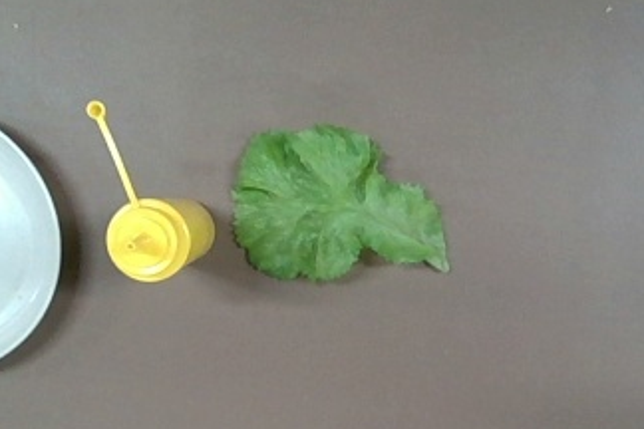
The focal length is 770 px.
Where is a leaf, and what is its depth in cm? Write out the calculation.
Pixel: (317, 205)
Edges: (235, 210), (425, 195)
Size in pixels = sqrt((425 - 235)^2 + (210 - 195)^2) = 191 px
Actual size: about 14.2 cm
Depth = focal length * actual size / size in pixels = 770 * 14.2 / 191 = 57.2 cm
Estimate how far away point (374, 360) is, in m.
0.598
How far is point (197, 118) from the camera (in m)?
0.567
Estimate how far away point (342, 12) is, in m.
0.558
